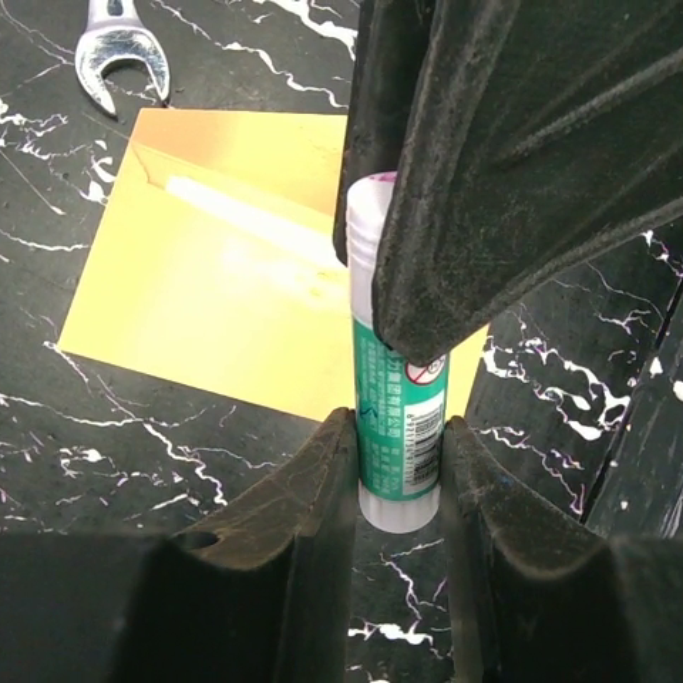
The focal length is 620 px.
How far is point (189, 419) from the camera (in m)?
0.321
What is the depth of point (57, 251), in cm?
29.9
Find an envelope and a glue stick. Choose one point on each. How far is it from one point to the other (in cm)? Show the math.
Envelope: pixel (212, 290), depth: about 32.2 cm
Glue stick: pixel (400, 387), depth: about 11.7 cm
Gap across the image: about 10.8 cm
Depth gap = 32.2 - 11.7 = 20.5 cm
Total distance = sqrt(gap across the image^2 + depth gap^2) = sqrt(10.8^2 + 20.5^2) = 23.2 cm
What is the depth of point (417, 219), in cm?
8.6
